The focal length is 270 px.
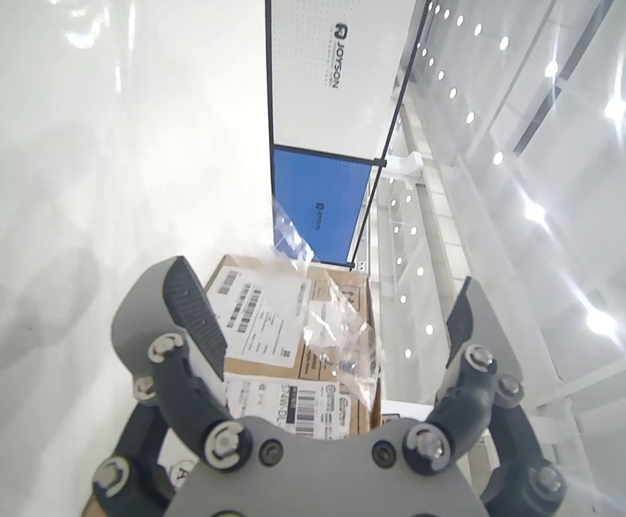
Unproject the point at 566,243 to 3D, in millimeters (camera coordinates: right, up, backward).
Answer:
(3864, 228, -3733)

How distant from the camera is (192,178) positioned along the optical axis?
0.22 m

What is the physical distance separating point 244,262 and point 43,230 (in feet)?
0.62

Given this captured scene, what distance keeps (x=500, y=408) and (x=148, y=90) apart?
0.22 meters

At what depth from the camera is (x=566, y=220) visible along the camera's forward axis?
148.33 inches

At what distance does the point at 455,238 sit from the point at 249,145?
6.30 metres

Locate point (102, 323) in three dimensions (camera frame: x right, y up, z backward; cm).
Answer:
(-11.5, -3.5, -14.6)

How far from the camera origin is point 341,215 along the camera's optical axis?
115.20 inches

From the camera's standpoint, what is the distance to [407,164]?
6.47 m

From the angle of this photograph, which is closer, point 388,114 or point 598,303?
point 388,114

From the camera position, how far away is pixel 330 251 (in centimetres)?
331.5

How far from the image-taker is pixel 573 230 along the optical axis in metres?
3.64

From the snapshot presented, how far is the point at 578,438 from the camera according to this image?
312.1 cm

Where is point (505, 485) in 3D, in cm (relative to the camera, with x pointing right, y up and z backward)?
(4.7, -5.6, -5.7)

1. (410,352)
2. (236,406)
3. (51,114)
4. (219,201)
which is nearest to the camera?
(51,114)

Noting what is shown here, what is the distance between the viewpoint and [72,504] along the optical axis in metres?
0.13

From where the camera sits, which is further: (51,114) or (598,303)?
(598,303)

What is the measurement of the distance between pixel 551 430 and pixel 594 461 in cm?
69.0

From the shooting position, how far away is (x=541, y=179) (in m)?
4.20

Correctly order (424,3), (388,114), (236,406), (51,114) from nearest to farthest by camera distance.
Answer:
(51,114), (236,406), (424,3), (388,114)

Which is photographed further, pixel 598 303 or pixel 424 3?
pixel 598 303

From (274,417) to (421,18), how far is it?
2.46 m

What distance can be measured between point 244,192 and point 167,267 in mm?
257
